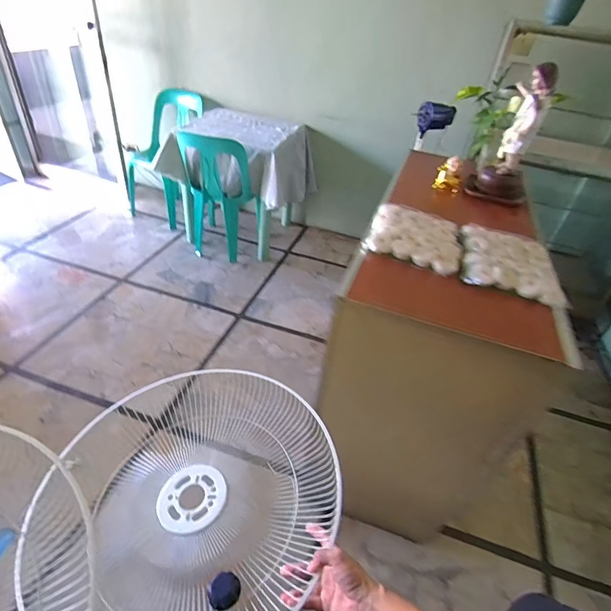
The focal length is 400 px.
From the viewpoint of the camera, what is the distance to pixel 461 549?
4.360 feet

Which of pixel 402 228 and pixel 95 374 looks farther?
pixel 95 374

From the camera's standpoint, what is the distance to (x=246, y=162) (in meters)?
2.09

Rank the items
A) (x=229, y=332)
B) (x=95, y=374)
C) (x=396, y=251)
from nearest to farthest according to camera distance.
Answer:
(x=396, y=251) < (x=95, y=374) < (x=229, y=332)

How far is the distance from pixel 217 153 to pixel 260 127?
1.306 feet

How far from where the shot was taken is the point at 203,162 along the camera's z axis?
2.12 meters

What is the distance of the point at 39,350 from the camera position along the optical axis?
1.82m

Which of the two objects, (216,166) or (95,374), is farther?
(216,166)

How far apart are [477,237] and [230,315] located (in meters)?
1.33

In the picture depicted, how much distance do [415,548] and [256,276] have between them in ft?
4.97

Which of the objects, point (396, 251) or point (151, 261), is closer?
point (396, 251)

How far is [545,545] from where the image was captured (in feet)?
4.58

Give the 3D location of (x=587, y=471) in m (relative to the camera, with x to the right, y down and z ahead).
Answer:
(1.121, 0.661, 1.601)

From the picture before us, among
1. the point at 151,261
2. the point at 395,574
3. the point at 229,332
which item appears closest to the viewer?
the point at 395,574

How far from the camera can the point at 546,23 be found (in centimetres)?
176.0

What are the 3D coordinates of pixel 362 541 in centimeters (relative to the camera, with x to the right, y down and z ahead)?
(18.6, 77.6, 132.2)

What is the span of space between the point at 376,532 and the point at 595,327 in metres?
1.63

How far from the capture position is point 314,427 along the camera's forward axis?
0.74 meters

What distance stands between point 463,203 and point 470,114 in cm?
72.7

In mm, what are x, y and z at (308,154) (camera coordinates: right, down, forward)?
(19, -923, 2461)

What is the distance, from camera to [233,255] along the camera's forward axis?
2.44 meters

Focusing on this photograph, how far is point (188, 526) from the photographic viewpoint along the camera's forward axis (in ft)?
2.17

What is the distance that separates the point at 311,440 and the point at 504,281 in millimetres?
558
